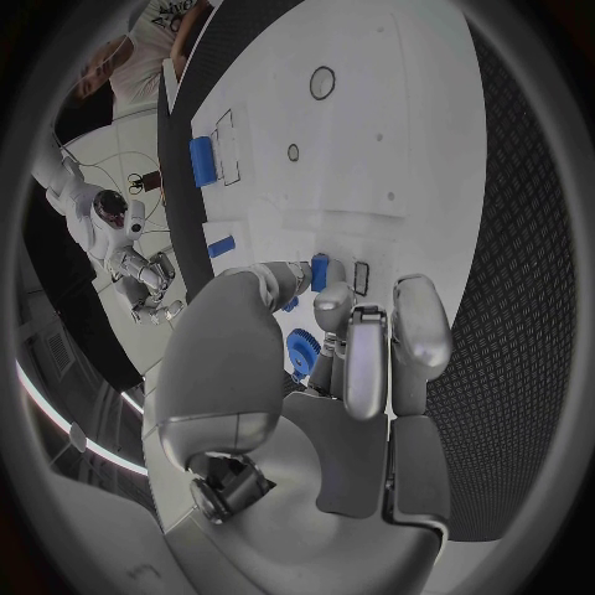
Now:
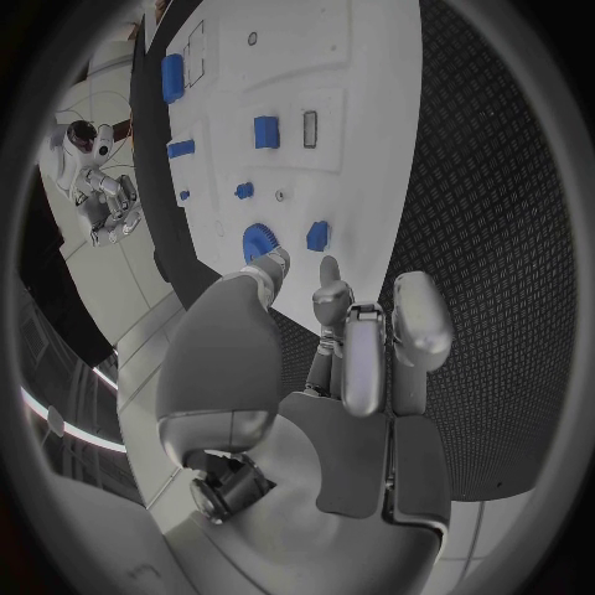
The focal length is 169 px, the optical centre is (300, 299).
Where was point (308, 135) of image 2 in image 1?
[358, 284]
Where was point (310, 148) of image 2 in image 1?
[360, 296]
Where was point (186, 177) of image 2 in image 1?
[225, 264]
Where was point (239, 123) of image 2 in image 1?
[283, 242]
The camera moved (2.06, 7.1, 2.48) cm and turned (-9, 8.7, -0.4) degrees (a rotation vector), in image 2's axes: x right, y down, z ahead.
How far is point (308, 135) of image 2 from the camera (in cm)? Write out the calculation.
In image 1: (358, 284)
Lens distortion: small
Corrected for the turn = (358, 284) rotated by (9, -8.7, 0.4) degrees = (332, 258)
Shift in y = 258 - 135 = 123 px
Pixels from centre = 258 - 299 = -41 px
Depth = (focal length * move down - pixels from centre * move ahead) / shift = (169 * 7.1 - (-41) * 2.48) / 123 = (1199.9 - (-101.68)) / 123 = 1301.58 / 123 = 10.6 cm
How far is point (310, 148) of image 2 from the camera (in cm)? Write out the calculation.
In image 1: (360, 296)
Lens distortion: too large to triangulate
Estimated depth: about 11.2 cm
